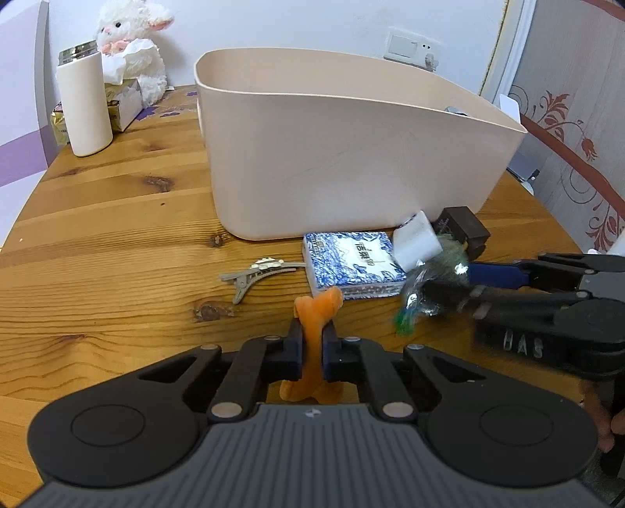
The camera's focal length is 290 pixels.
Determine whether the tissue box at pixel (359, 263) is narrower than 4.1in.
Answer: yep
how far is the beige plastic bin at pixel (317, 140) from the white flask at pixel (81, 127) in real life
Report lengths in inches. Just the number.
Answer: 12.8
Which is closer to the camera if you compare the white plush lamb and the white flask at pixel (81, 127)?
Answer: white flask
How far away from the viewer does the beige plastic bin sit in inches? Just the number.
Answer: 5.9
